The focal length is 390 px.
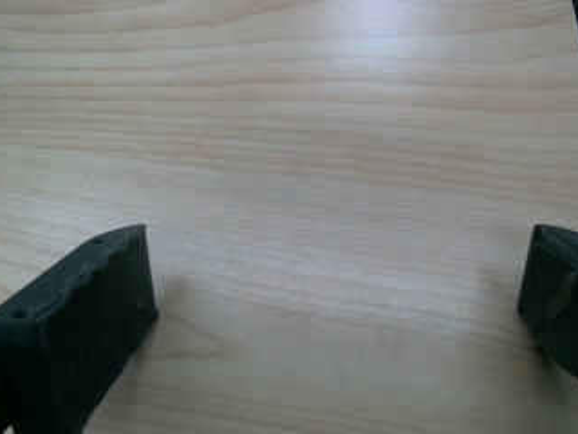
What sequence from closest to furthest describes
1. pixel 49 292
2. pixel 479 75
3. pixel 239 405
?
pixel 49 292 < pixel 239 405 < pixel 479 75

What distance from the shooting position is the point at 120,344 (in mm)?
74

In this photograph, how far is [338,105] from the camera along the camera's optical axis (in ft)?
0.415

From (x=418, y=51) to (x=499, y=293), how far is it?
0.289 ft

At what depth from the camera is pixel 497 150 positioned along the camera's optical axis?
0.382 feet

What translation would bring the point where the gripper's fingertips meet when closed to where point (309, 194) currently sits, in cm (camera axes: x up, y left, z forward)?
(1.3, 0.7, 0.0)

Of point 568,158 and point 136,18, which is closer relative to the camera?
point 568,158

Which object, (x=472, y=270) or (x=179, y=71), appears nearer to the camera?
(x=472, y=270)

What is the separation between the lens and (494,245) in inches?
4.05

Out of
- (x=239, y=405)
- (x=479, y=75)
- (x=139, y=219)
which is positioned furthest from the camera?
(x=479, y=75)

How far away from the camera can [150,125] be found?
12.5 cm

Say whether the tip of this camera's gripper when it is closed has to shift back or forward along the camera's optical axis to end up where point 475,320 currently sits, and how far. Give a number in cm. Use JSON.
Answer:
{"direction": "back", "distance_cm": 1.8}

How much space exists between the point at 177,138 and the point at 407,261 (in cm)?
7.7

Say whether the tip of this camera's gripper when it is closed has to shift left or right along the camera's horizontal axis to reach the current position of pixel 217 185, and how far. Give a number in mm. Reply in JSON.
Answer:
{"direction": "left", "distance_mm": 33}

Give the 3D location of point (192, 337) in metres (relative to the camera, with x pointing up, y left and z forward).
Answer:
(-0.029, 0.023, 0.095)

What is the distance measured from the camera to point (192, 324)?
0.316ft

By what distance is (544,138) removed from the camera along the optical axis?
0.118 meters

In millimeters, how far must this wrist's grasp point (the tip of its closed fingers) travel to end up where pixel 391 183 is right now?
23

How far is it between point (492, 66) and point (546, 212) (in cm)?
5.7

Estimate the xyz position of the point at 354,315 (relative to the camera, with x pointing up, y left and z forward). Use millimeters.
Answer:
(-24, -16, 96)

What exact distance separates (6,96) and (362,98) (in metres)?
0.118

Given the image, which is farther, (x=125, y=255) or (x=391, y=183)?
(x=391, y=183)

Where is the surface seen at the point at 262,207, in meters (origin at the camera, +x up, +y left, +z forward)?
(0.003, 0.007, 0.111)

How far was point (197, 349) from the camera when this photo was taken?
0.094 meters

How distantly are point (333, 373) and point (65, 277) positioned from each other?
59 millimetres

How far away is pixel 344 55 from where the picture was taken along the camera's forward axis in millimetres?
137

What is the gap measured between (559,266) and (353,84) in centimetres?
8.5
